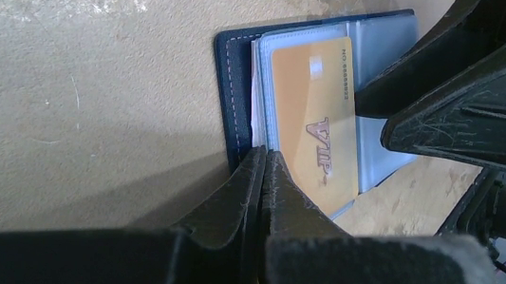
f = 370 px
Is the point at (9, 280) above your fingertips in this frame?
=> nope
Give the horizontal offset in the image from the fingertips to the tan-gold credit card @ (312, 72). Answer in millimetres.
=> 20 mm to the right
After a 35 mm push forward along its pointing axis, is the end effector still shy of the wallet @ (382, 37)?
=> yep
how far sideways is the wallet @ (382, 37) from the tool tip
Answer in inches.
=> 2.4 in to the right
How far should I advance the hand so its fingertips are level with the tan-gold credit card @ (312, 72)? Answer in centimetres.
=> 3.5 cm
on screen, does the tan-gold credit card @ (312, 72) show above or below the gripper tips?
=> above
